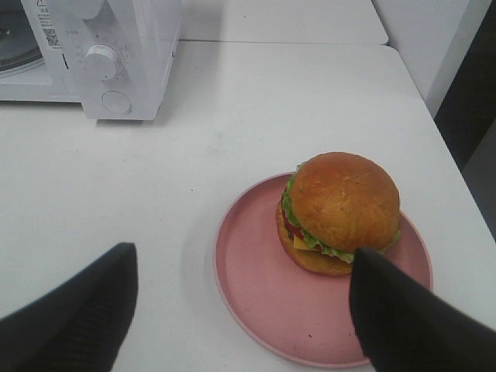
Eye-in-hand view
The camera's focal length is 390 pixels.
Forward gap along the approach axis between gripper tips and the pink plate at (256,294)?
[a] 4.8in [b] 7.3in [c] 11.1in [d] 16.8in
[b]
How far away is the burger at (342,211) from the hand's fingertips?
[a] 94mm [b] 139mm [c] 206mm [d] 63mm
[c]
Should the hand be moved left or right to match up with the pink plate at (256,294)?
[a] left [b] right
[b]
